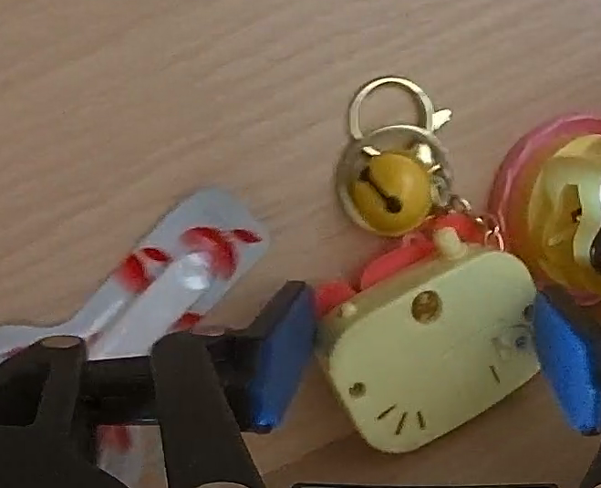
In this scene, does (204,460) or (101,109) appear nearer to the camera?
(204,460)

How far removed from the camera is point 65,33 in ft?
0.460

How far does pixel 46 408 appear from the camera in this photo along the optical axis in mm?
83

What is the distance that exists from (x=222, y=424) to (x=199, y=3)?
99mm

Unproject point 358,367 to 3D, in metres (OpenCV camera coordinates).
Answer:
(0.012, 0.027, 0.149)

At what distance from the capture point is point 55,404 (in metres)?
0.084

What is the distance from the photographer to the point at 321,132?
15.7 cm

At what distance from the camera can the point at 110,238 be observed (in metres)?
0.151

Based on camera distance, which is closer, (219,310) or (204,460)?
(204,460)

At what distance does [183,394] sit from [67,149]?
0.252 ft

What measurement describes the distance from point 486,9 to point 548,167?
4.3cm

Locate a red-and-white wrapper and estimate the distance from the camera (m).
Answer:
(183, 274), 0.152 m

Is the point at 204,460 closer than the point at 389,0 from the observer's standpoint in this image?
Yes

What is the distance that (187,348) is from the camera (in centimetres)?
10.3

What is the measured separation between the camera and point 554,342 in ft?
0.407

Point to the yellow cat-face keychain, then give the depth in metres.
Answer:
(434, 369), 0.153 metres

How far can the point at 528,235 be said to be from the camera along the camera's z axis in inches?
6.57

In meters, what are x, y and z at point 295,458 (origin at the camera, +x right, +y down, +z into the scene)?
(-0.003, 0.055, 0.172)

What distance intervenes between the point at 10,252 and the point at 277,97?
7.1cm
